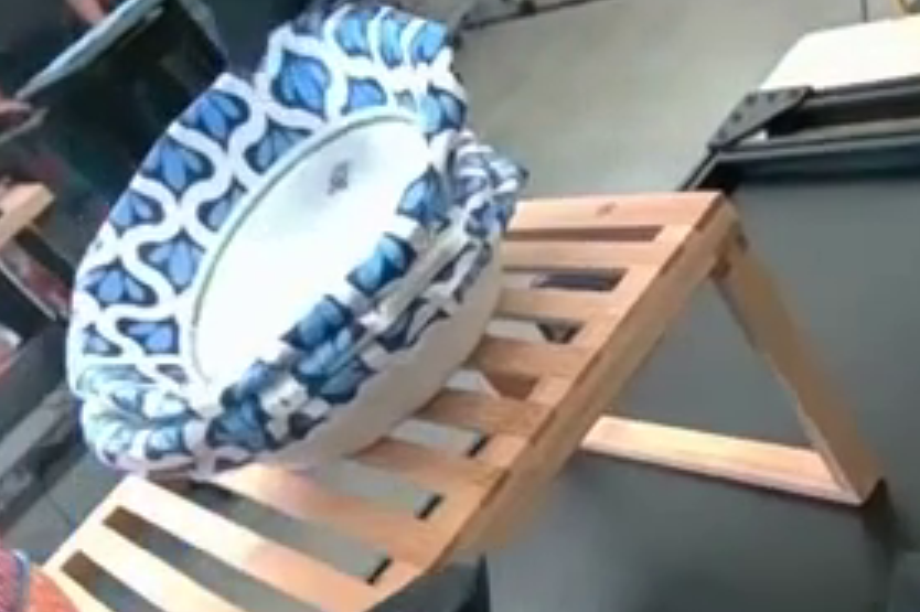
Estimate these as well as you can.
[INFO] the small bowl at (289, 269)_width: 18.3 centimeters
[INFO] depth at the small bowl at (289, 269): 42.7 centimeters
